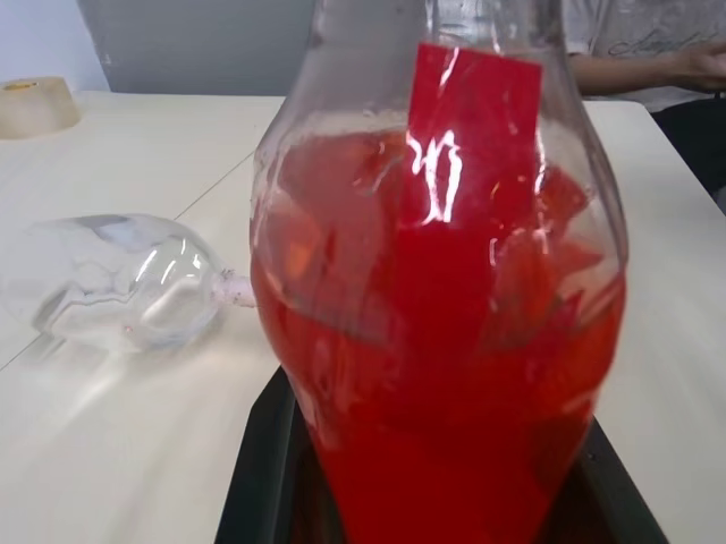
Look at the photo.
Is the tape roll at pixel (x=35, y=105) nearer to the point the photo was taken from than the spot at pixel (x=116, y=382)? no
